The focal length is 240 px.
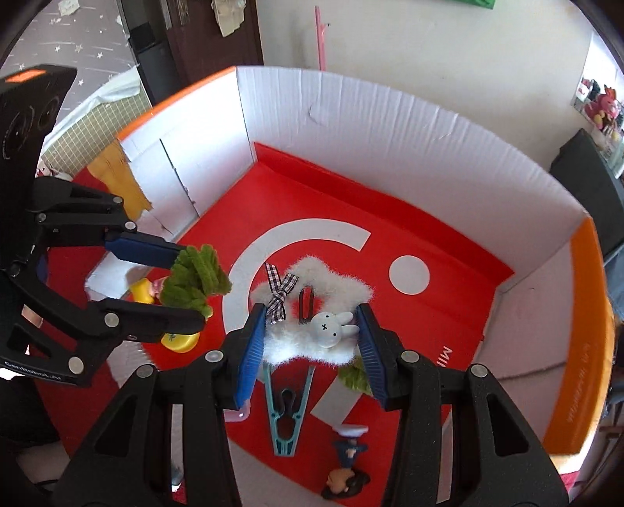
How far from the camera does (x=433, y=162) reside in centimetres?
11.5

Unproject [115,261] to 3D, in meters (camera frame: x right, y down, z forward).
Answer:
(-0.144, 0.003, 0.141)

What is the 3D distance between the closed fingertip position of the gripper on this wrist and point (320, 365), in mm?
29

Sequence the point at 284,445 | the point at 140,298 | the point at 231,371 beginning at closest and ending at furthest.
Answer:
the point at 231,371
the point at 284,445
the point at 140,298

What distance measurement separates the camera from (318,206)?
0.609 ft

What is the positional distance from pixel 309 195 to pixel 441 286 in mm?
122

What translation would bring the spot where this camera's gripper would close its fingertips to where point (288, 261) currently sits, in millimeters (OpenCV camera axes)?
(-13, -34, 37)

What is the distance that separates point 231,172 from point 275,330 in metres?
0.16

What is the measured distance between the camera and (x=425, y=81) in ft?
2.39

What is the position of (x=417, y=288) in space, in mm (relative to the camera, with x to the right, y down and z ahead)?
(75, 21, 148)

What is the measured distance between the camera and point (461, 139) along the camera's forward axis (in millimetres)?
93

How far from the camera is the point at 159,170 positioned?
0.14 m

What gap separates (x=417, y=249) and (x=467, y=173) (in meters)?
0.07

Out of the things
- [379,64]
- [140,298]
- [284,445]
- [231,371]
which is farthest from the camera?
[379,64]

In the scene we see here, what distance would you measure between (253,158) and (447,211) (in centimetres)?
17.5

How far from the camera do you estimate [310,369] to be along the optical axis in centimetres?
12.6

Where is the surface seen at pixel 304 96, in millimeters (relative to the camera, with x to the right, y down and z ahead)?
(-1, -105, 133)

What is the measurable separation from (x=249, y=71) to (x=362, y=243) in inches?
6.08

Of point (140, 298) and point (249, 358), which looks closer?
point (249, 358)

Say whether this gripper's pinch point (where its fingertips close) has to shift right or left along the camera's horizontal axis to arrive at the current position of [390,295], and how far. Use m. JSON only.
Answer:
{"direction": "right", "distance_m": 0.054}

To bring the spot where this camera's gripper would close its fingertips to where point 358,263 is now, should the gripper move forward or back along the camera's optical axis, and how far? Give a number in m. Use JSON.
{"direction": "forward", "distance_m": 0.032}

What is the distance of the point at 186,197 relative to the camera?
177mm

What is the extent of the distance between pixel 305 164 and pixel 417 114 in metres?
0.10

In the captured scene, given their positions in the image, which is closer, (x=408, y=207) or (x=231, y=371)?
(x=231, y=371)

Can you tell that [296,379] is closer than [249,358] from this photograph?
No

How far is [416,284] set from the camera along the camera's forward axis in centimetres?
14.9

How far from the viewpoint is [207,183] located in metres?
0.19
